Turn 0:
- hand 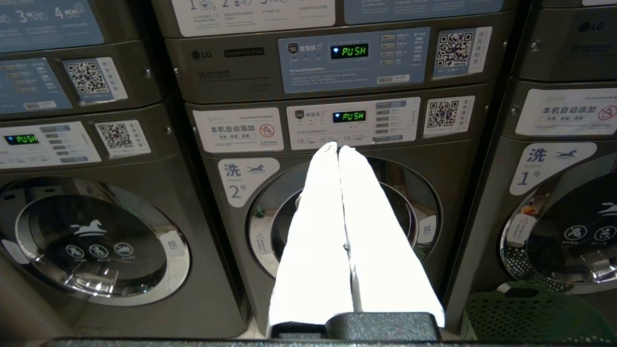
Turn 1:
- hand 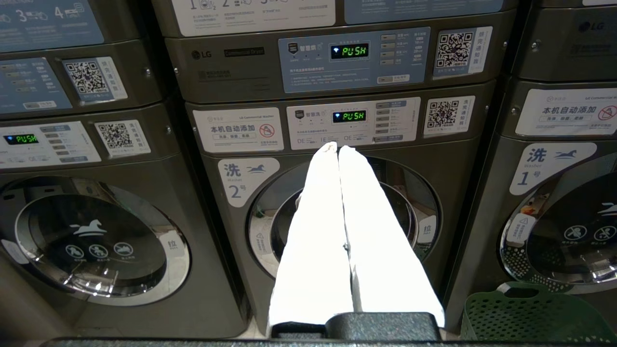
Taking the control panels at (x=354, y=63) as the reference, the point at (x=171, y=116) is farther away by 11.7 cm.
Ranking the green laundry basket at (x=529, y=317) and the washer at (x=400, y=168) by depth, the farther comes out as the green laundry basket.
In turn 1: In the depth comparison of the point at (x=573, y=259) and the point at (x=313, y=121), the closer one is the point at (x=313, y=121).
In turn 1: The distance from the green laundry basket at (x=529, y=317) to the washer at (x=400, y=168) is 76.7 cm.
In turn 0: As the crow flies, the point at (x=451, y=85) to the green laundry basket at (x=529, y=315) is 88.4 cm.
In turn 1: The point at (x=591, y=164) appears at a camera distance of 72.3 cm.
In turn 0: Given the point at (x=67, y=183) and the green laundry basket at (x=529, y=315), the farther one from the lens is the green laundry basket at (x=529, y=315).
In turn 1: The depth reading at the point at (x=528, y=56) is 62.2 cm.
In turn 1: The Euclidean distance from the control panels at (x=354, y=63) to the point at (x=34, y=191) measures 87.4 cm.
